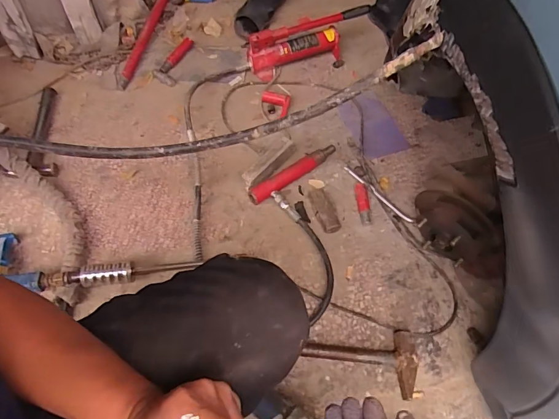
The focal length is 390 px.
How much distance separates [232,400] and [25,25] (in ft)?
4.23

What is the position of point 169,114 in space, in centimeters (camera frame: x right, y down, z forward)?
(-31.7, -27.3, 112.2)

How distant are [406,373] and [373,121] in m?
0.67

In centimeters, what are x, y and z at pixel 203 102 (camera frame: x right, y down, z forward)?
(-22.7, -32.1, 116.7)

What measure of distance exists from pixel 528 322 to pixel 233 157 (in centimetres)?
73.4

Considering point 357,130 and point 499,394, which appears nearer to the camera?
point 499,394

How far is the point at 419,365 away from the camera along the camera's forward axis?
78.4cm

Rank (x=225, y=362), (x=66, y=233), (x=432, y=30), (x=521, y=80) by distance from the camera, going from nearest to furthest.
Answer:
(x=225, y=362)
(x=521, y=80)
(x=432, y=30)
(x=66, y=233)

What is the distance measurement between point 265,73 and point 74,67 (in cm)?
58.7

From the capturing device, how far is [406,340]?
76.9 cm

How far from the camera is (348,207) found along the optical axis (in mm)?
969

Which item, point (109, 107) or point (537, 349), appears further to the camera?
point (109, 107)

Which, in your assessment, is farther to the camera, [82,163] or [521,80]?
[82,163]

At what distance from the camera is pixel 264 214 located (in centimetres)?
95.9

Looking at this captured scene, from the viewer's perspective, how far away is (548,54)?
0.70 meters

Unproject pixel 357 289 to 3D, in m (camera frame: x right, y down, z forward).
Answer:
(0.173, 0.177, 0.860)

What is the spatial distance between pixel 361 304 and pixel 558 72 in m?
0.58

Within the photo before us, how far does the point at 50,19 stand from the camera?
1.19 m

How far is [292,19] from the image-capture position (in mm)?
1349

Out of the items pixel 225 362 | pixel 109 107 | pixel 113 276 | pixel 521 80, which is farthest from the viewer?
pixel 109 107

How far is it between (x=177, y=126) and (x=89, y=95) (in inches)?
11.64

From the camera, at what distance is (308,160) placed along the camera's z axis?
0.99 metres

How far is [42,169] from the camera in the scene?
97.7 centimetres
